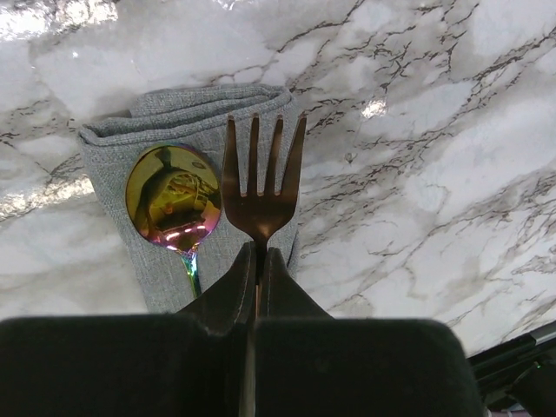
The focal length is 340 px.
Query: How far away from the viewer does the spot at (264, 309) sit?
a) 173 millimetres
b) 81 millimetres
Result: b
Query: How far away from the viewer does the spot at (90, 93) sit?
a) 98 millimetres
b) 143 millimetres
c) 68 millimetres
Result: b
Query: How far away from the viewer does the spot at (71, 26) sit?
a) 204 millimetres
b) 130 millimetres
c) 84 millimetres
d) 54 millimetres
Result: b
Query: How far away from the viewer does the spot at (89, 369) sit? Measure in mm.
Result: 30 millimetres
